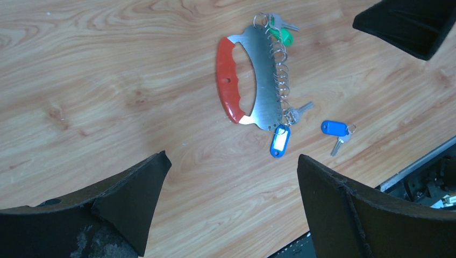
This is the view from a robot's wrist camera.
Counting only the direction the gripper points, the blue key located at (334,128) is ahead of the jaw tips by 15.3 centimetres.
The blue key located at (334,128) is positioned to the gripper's right.
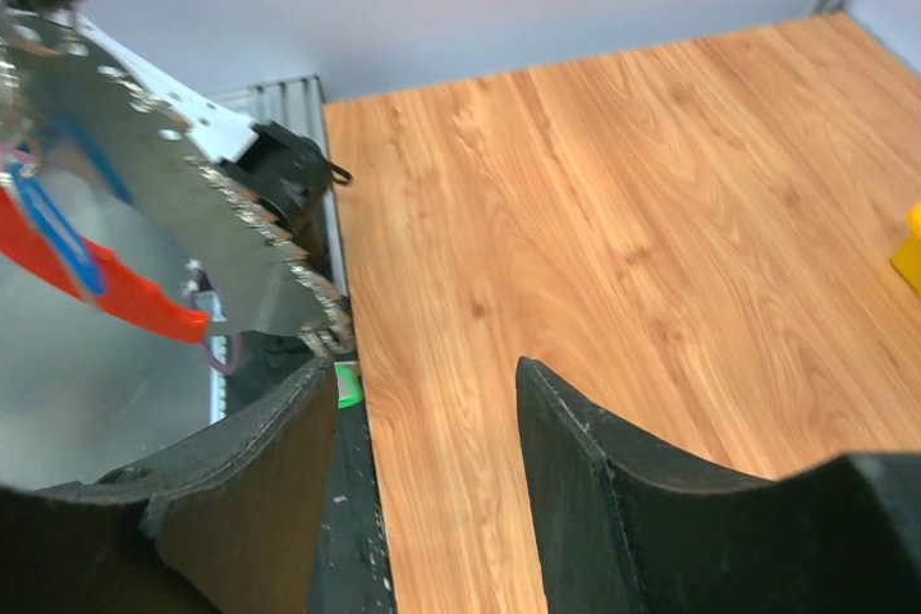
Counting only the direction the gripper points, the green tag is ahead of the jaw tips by 15.2 centimetres.
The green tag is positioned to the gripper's left.
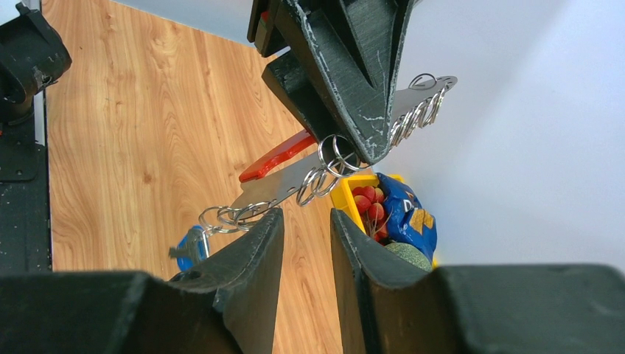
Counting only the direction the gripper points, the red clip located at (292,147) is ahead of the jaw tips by 6.6 centimetres.
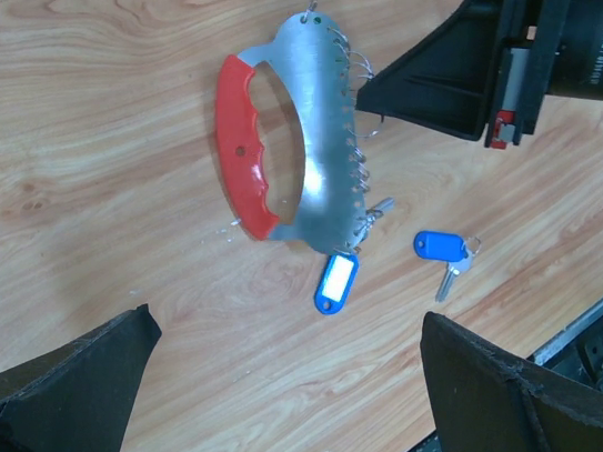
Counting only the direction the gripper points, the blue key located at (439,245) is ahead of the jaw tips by 17.0 centimetres.
